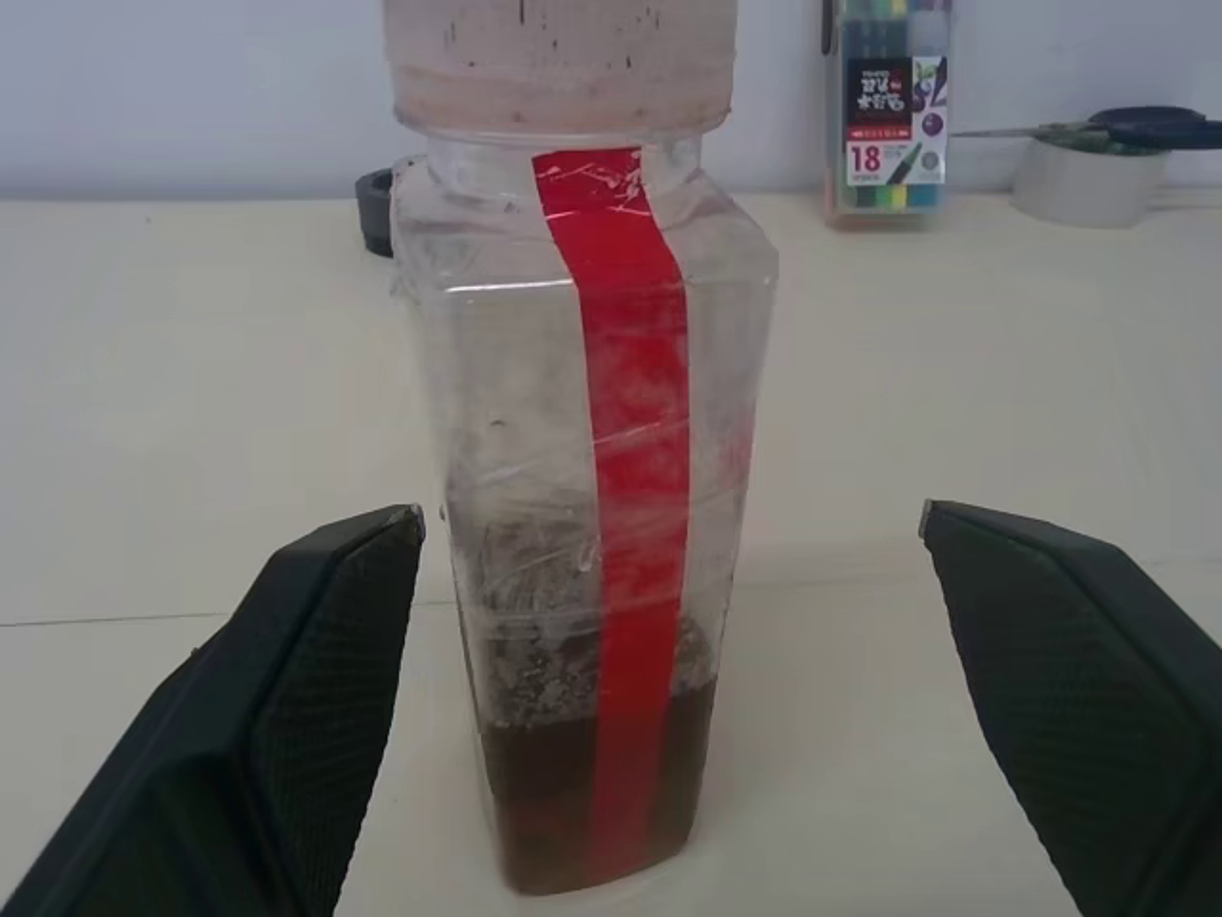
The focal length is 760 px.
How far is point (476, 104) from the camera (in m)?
0.079
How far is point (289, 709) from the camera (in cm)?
6.3
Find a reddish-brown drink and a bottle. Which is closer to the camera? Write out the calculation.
Reddish-brown drink: at (545, 801), depth ≈ 13.1 cm
Bottle: at (590, 516), depth ≈ 9.9 cm
Depths: 9.9 < 13.1
Closer to the camera: bottle
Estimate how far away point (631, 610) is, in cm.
10.9
